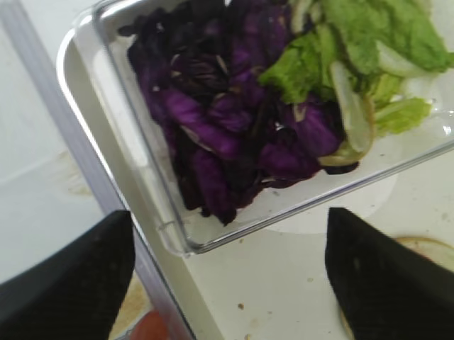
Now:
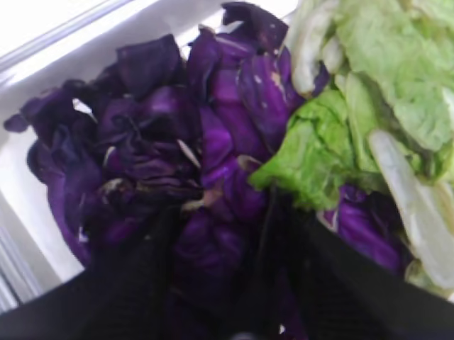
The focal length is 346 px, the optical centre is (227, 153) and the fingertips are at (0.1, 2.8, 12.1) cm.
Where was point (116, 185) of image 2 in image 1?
[179, 75]
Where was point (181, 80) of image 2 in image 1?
[223, 17]
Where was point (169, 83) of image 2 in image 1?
[218, 17]
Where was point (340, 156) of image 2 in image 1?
[312, 73]
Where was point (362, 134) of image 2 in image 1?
[326, 63]
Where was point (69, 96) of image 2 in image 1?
[157, 19]
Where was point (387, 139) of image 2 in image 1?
[340, 66]
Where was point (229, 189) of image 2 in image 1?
[244, 88]
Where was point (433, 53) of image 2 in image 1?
[374, 17]
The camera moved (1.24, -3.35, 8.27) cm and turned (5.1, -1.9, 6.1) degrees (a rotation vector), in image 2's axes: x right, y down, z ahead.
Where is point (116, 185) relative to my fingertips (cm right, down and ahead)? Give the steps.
Same point in image 1: (179, 75)
Lens distortion: small
With the camera's turn undone = (179, 75) rotated by (-5.1, 1.9, -6.1) degrees = (185, 112)
Disparity in y = 112 − 185 = -73 px
Pixels from centre = 112 − 153 = -41 px
Depth = (focal length × move down − pixels from centre × move ahead) ÷ disparity = (346 × (-3.35) − (-41) × 8.27) ÷ (-73) = (-1159.1 − (-339.07)) ÷ (-73) = -820.03 ÷ (-73) = 11.2 cm
Right of the camera = (x − centre x) × depth ÷ focal length = (116 − 227) × 11.2 ÷ 346 = -3.6 cm
Down from the camera = (y − centre y) × depth ÷ focal length = (185 − 153) × 11.2 ÷ 346 = 1.0 cm
From the fingertips = (right, down, depth) − fingertips = (-3.6, 1.0, 11.2) − (0.1, 2.8, 12.1) = (-3.7, -1.8, -0.9) cm
Between the fingers? no
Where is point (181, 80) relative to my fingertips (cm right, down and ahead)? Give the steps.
Same point in image 1: (223, 17)
Lens distortion: small
With the camera's turn undone = (223, 17) rotated by (-5.1, 1.9, -6.1) degrees = (222, 52)
Disparity in x = 222 − 181 = 41 px
Pixels from centre = 222 − 227 = -5 px
Depth = (focal length × move right − pixels from centre × move ahead) ÷ disparity = (346 × 1.24 − (-5) × 8.27) ÷ 41 = (429.04 − (-41.35)) ÷ 41 = 470.39 ÷ 41 = 11.5 cm
Right of the camera = (x − centre x) × depth ÷ focal length = (181 − 227) × 11.5 ÷ 346 = -1.5 cm
Down from the camera = (y − centre y) × depth ÷ focal length = (80 − 153) × 11.5 ÷ 346 = -2.4 cm
From the fingertips = (right, down, depth) − fingertips = (-1.5, -2.4, 11.5) − (0.1, 2.8, 12.1) = (-1.6, -5.2, -0.6) cm
Between the fingers? no
